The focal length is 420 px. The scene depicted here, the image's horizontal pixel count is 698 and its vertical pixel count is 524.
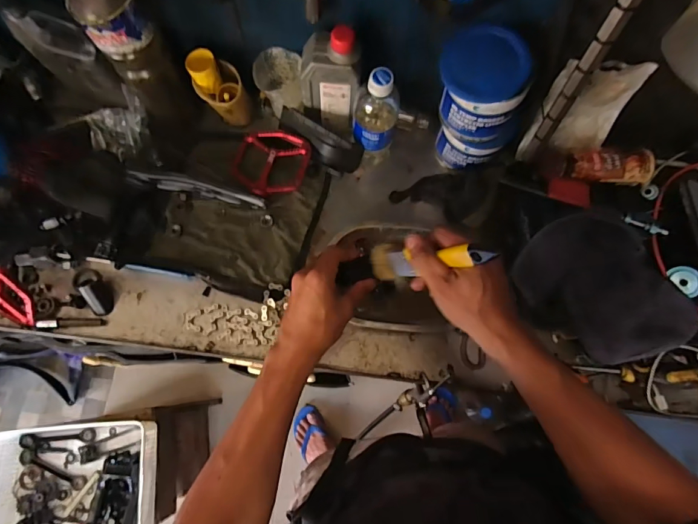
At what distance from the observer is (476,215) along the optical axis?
1.921 feet

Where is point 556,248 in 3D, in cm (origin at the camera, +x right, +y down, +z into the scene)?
(26.7, -1.8, 53.6)

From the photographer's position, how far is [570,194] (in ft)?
1.86

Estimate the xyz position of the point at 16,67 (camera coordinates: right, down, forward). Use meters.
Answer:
(-0.512, -0.299, 0.641)

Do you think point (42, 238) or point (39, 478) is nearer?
point (42, 238)

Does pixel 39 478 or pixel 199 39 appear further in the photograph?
pixel 39 478

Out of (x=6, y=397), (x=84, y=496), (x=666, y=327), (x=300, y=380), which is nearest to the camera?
(x=300, y=380)

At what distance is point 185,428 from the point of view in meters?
1.14

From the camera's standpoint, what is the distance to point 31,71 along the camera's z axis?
2.156 ft

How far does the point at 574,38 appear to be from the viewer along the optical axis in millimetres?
461

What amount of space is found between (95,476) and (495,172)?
3.402ft

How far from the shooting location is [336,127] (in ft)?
2.11

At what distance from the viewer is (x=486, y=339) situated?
39.8 centimetres

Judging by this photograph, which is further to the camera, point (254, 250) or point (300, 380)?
point (254, 250)

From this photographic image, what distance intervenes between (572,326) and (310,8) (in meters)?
0.51

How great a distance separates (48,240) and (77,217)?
0.174 ft

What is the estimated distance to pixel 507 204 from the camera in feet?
1.92

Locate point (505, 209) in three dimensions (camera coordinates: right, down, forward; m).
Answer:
(0.220, -0.074, 0.585)

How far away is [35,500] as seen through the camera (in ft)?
3.03

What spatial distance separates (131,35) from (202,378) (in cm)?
116.2

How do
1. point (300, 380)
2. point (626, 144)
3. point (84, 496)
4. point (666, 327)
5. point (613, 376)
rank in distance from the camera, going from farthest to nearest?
point (84, 496)
point (626, 144)
point (613, 376)
point (666, 327)
point (300, 380)

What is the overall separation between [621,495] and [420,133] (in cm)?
53.9

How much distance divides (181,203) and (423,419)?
0.48 meters
